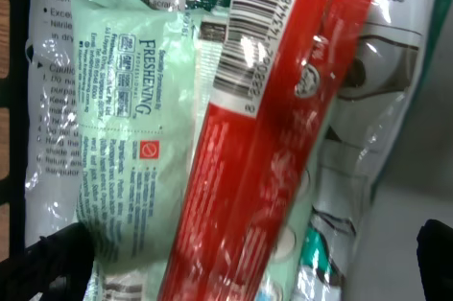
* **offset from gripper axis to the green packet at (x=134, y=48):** 3.1 cm left, 5.5 cm up.
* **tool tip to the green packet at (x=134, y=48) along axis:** 1.2 cm.
